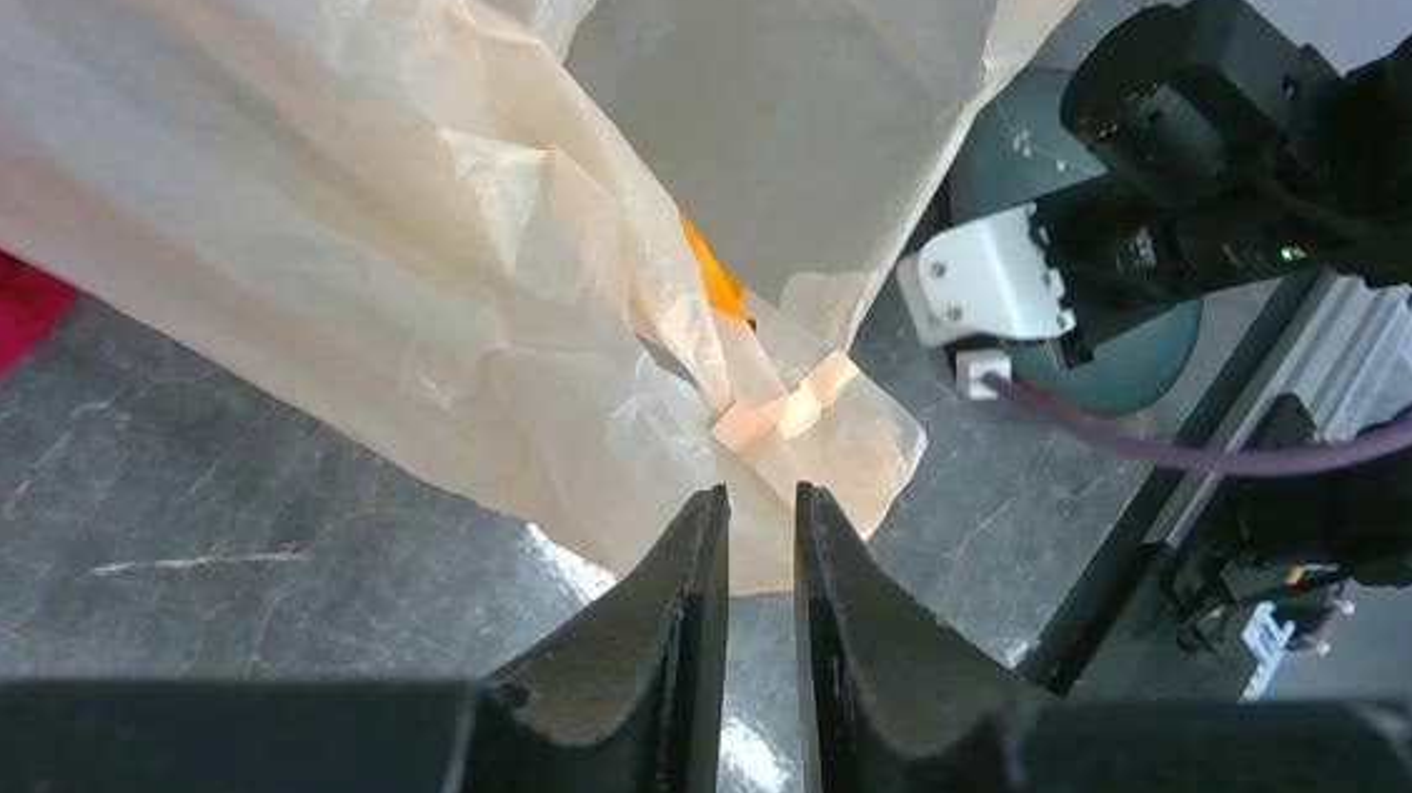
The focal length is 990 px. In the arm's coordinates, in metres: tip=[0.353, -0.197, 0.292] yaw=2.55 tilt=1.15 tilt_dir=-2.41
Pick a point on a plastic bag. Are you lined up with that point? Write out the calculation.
Plastic bag: pixel (309, 143)
Where the gripper would land if lowered straight down: (439, 560)
Offset right in the image ~ -0.064 m
Offset up in the image ~ 0.101 m
Image right, in the arm's axes = (cos(yaw), sin(yaw)) = (cos(2.55), sin(2.55)) = (-0.830, 0.558)
Image up, in the arm's axes = (-sin(yaw), cos(yaw)) = (-0.558, -0.830)
Move = offset right * image right + offset up * image up = -0.064 * (-0.830, 0.558) + 0.101 * (-0.558, -0.830) = (-0.003, -0.120) m
Target = tip + move = (0.353, -0.197) + (-0.003, -0.120) = (0.350, -0.317) m
Length of the move = sqrt((-0.003)**2 + (-0.120)**2) = 0.120 m
Lined up (within 0.02 m)? 0.120 >= 0.02, so no
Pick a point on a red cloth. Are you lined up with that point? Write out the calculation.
Red cloth: pixel (8, 303)
Where the gripper would land if lowered straight down: (439, 560)
Offset right in the image ~ -0.147 m
Offset up in the image ~ 0.082 m
Image right, in the arm's axes = (cos(yaw), sin(yaw)) = (cos(2.55), sin(2.55)) = (-0.830, 0.558)
Image up, in the arm's axes = (-sin(yaw), cos(yaw)) = (-0.558, -0.830)
Move = offset right * image right + offset up * image up = -0.147 * (-0.830, 0.558) + 0.082 * (-0.558, -0.830) = (0.076, -0.150) m
Target = tip + move = (0.353, -0.197) + (0.076, -0.150) = (0.429, -0.347) m
Length of the move = sqrt(0.076**2 + (-0.150)**2) = 0.168 m
Lined up (within 0.02 m)? 0.168 >= 0.02, so no
